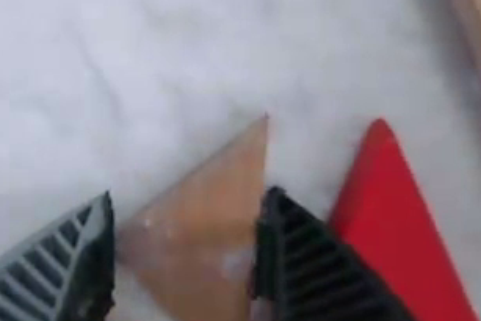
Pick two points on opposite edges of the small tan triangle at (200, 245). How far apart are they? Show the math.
Real span ≈ 2.2 cm
Opposite edges: (119, 240), (253, 249)
Span in pixels = √((253 − 119)² + (249 − 240)²) = 134 px
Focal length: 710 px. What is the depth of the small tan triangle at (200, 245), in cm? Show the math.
Distance = focal length × real span / span in pixels = 710 × 2.2 / 134 = 11.7 cm
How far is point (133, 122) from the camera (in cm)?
12.0
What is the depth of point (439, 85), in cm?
11.5
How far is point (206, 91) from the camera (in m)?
0.118
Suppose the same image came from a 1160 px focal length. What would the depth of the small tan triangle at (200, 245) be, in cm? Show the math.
Distance = focal length × real span / span in pixels = 1160 × 2.2 / 134 = 19.0 cm
